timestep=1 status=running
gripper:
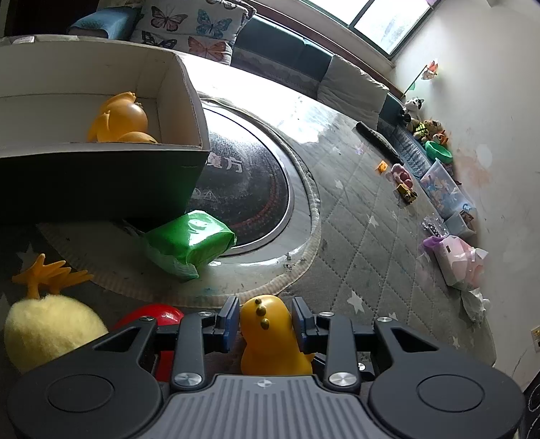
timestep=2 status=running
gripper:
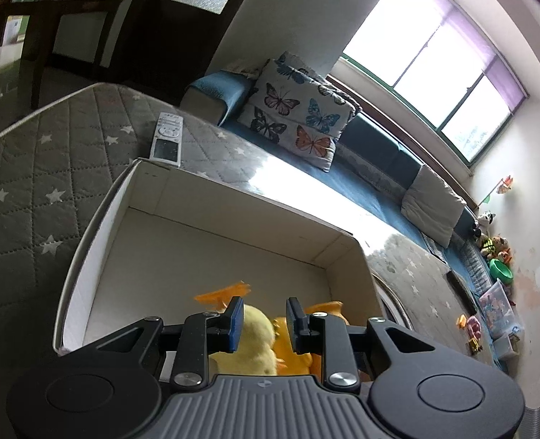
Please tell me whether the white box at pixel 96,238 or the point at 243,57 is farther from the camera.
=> That's the point at 243,57.
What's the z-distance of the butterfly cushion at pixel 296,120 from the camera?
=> Approximately 1.474 m.
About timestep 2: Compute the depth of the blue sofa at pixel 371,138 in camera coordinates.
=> That's 1.754 m.
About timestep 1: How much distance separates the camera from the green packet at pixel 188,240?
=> 0.161 m or so.
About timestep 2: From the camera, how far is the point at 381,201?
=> Somewhere near 1.755 m.
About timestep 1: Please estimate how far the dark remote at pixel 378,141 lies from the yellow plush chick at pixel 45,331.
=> I get 0.731 m.
